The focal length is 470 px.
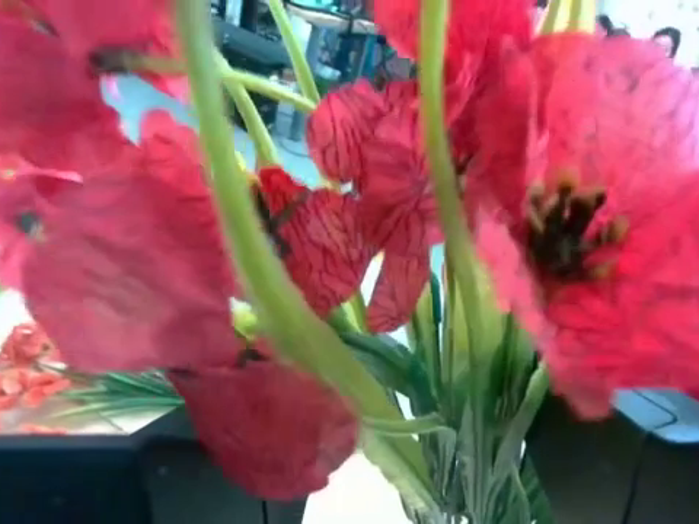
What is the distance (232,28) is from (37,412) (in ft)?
10.72

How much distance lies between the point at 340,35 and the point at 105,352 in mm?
3434

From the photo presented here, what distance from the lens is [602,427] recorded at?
0.07 m

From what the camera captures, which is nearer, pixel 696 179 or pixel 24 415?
pixel 696 179

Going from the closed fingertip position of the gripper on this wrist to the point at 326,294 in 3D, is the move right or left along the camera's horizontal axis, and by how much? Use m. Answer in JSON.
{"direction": "left", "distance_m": 0.022}

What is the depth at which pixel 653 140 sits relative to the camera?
6.4 centimetres

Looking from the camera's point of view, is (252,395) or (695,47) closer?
(252,395)

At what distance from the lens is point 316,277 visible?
0.274 ft

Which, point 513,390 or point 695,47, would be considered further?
point 695,47

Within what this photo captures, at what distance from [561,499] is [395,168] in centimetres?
6.4

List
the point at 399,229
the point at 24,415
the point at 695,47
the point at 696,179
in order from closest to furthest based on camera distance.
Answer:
the point at 696,179
the point at 399,229
the point at 24,415
the point at 695,47

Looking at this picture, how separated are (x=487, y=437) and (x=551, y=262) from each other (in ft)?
0.13

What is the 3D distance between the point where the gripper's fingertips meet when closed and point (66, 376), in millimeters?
392

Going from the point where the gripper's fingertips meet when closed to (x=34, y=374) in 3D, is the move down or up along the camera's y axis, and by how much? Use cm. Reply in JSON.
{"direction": "down", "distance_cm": 7.3}

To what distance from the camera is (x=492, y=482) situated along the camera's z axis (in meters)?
0.09

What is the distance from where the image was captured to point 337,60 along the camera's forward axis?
3.25 m

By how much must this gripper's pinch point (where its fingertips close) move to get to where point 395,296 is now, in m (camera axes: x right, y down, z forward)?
(-0.010, -0.011, -0.020)

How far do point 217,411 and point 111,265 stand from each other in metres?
0.03

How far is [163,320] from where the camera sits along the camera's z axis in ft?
0.23

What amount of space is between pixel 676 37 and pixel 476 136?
12.404 ft

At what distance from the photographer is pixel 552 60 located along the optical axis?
6.6 centimetres

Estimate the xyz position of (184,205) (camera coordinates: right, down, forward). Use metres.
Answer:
(-0.025, -0.008, 0.073)

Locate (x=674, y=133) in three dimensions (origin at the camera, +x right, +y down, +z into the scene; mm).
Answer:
(46, -18, 63)

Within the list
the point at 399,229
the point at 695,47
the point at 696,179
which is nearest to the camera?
the point at 696,179

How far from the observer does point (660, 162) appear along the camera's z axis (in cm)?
6.4

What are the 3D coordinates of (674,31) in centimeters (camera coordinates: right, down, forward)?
(211.0, -149.6, 286.6)

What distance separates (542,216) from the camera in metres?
0.07
